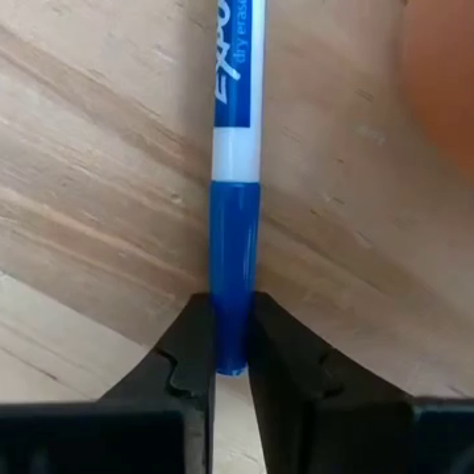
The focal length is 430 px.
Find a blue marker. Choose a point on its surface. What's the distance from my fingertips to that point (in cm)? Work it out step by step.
Where the fingertips would meet: at (233, 310), depth ≈ 10.9 cm
Blue marker: at (241, 25), depth ≈ 8.7 cm
Ahead = object depth - fingertip depth = 8.7 - 10.9 = -2.2 cm
Right of the fingertips ≈ -0.1 cm
Down from the fingertips ≈ -6.2 cm
Distance = √(ahead² + right² + down²) = √((-2.2)² + (-0.1)² + (-6.2)²) = 6.6 cm
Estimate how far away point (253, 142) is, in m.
0.093
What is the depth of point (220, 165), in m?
0.094
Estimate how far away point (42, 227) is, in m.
0.109
